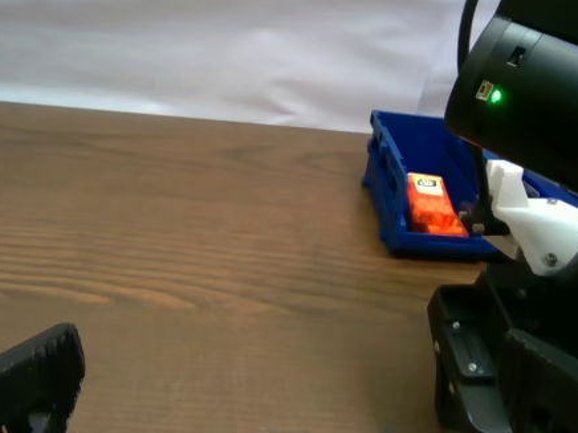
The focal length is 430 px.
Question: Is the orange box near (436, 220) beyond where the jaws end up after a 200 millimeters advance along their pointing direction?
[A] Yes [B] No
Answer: [A]

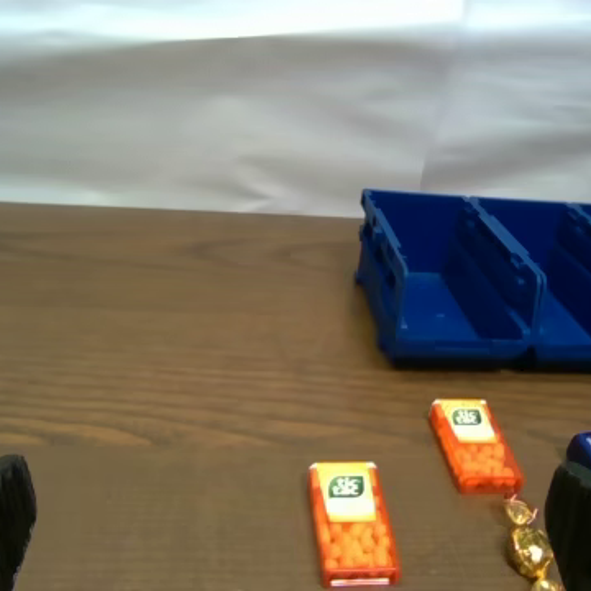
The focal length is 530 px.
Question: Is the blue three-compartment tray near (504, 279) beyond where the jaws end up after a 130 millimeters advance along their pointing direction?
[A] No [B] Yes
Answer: [B]

